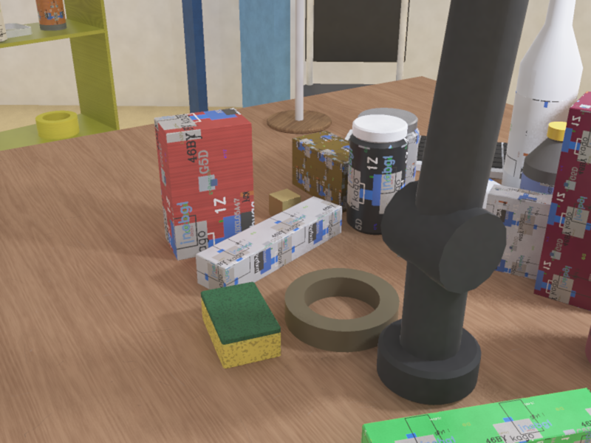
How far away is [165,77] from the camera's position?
402.2 cm

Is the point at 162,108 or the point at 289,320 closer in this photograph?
the point at 289,320

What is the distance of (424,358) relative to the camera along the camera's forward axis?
558mm

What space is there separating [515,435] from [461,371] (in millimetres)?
80

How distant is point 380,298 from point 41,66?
3854mm

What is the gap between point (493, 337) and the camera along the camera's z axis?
644 millimetres

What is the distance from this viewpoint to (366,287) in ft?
2.26

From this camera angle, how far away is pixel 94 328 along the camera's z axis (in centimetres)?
65.5

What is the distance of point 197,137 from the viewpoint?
2.361 ft

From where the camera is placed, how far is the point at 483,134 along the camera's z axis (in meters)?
0.47

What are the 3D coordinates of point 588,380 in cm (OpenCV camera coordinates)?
(25.9, 14.1, 58.8)

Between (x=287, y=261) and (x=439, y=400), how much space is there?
270 mm

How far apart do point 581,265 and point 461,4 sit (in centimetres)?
34.2

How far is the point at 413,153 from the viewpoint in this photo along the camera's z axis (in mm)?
914

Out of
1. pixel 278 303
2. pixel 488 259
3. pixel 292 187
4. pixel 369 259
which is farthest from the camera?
pixel 292 187

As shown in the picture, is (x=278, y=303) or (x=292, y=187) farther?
(x=292, y=187)

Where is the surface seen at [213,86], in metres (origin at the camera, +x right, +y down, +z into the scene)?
(-0.496, -0.824, 4.037)
